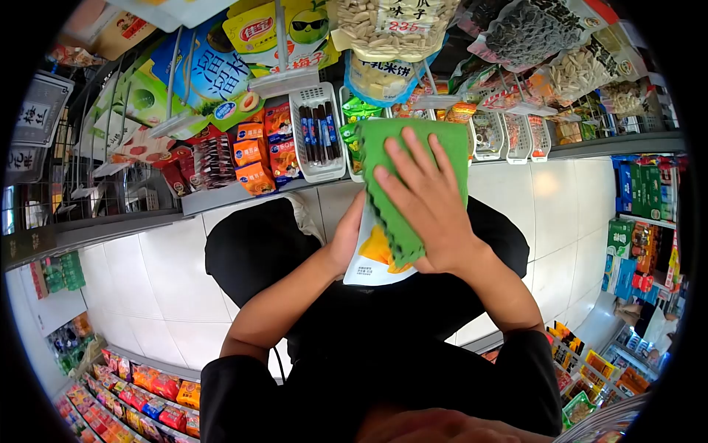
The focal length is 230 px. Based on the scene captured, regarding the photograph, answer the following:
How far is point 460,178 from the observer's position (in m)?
0.244

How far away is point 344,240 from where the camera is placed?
0.796 feet

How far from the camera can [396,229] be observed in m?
0.199

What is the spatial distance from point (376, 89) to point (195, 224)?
0.839 metres

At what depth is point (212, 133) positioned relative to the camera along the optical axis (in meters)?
0.558

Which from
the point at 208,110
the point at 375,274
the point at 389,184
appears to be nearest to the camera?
the point at 389,184

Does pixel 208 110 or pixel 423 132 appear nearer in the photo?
pixel 423 132

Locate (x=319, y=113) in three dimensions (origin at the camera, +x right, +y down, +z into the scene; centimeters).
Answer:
(-9.0, -34.9, 65.3)

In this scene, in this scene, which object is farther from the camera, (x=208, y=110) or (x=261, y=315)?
(x=208, y=110)

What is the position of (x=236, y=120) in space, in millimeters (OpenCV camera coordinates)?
(-226, -209, 382)

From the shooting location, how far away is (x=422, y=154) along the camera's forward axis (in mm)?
206

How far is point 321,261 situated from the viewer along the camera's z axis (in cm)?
27.6

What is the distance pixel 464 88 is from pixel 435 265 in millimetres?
383

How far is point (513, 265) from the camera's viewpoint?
288 mm

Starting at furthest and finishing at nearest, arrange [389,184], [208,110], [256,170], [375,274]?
[256,170] → [208,110] → [375,274] → [389,184]

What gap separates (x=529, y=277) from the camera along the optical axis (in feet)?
2.778

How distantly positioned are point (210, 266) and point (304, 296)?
169 millimetres

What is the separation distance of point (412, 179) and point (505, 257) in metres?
0.226

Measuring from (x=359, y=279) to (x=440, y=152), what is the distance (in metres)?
0.179

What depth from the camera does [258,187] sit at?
2.066ft

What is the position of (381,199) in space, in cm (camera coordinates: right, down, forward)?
(3.0, -2.2, 20.0)

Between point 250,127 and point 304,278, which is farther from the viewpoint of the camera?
point 250,127

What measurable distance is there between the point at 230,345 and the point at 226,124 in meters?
0.407
